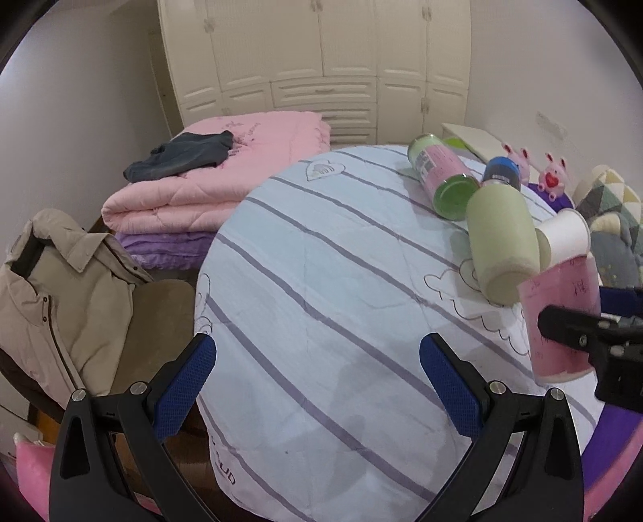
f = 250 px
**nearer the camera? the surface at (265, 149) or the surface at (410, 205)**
surface at (410, 205)

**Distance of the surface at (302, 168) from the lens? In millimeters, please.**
370

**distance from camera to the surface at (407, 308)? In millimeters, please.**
193

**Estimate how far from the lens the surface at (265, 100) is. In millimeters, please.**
1553

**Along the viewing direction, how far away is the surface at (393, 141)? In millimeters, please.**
1780

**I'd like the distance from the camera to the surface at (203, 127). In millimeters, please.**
1138

